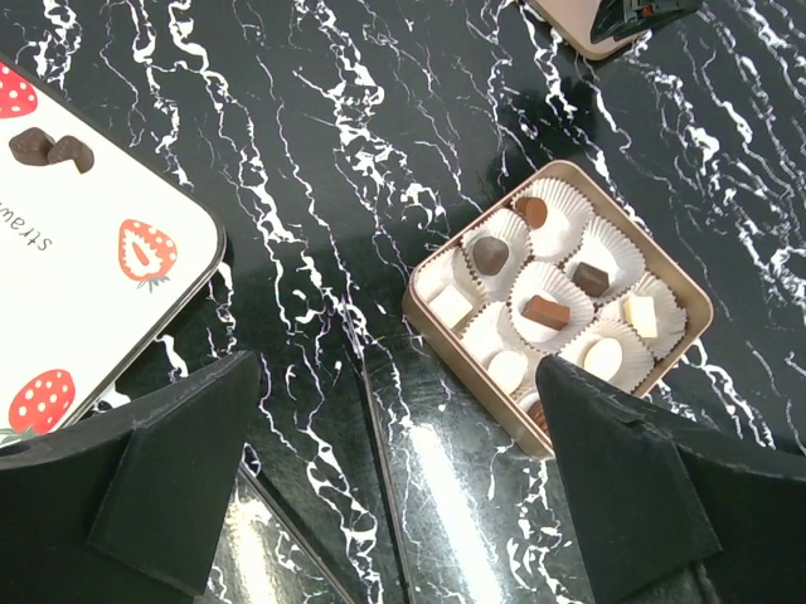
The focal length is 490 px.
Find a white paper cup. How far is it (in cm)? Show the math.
Pixel: (542, 277)
Opposite edges: (515, 281), (574, 335)
Size in the image = sqrt((574 - 515)**2 + (335 - 281)**2) = 80 px
Actual size ~ 6.6 cm
Distance from the camera = focal length * actual size / size in the image = 490 * 6.6 / 80 = 40.4 cm
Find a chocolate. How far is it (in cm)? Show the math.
Pixel: (491, 252)
Opposite edges: (490, 237), (490, 274)
Size in the image = 274 - 237 = 37 px
Actual size ~ 3.2 cm
Distance from the camera = focal length * actual size / size in the image = 490 * 3.2 / 37 = 42.4 cm
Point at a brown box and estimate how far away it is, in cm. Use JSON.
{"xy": [693, 298], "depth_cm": 39.6}
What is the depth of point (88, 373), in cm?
36.6
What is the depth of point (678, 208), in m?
0.479
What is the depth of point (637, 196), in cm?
47.7
